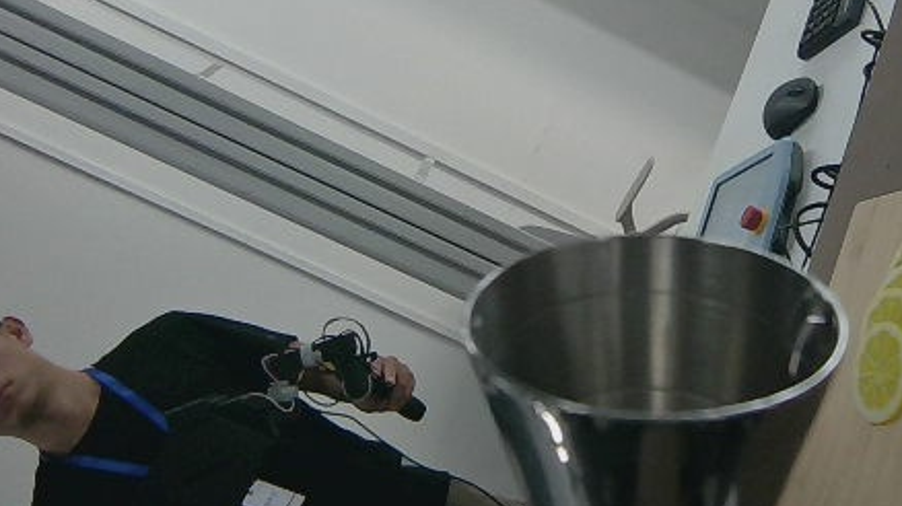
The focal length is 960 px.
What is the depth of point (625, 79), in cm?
291.5
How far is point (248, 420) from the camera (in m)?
1.21
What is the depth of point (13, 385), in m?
1.55
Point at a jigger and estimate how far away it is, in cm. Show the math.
Position in the image: (651, 430)
Endpoints: (499, 426), (808, 426)
Apparent size = 808 - 499 = 309 px
Actual size ≈ 4.8 cm
Distance = focal length * actual size / apparent size = 960 * 4.8 / 309 = 14.9 cm
